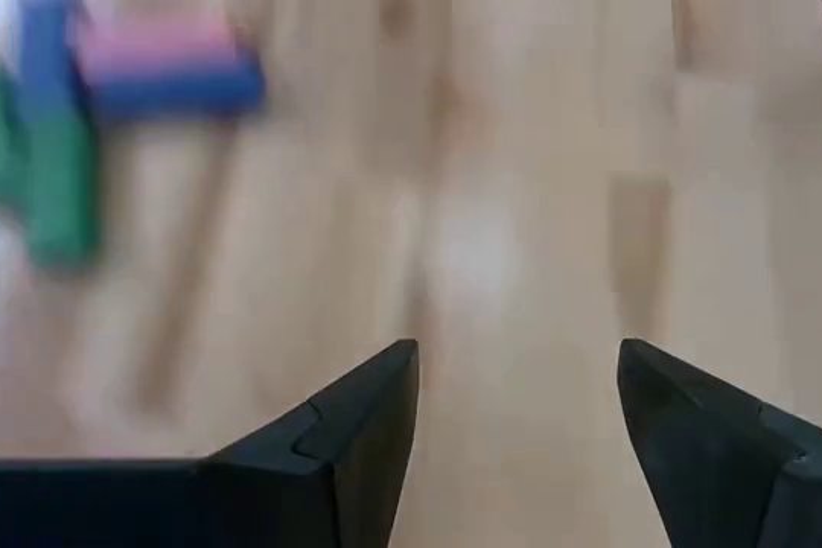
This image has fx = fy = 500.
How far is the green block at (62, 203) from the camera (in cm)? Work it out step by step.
Physical span ≈ 6.9 cm
Endpoints: (62, 113), (62, 267)
Apparent span = 267 - 113 = 154 px
Depth = focal length × physical span / apparent span = 500 × 6.9 / 154 = 22.4 cm
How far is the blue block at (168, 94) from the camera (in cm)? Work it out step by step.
Physical span ≈ 7.8 cm
Endpoints: (90, 105), (263, 82)
Apparent span = √((263 - 90)² + (105 - 82)²) = 175 px
Depth = focal length × physical span / apparent span = 500 × 7.8 / 175 = 22.3 cm
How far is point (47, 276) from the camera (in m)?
0.21
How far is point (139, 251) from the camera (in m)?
0.21
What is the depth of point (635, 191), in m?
0.24
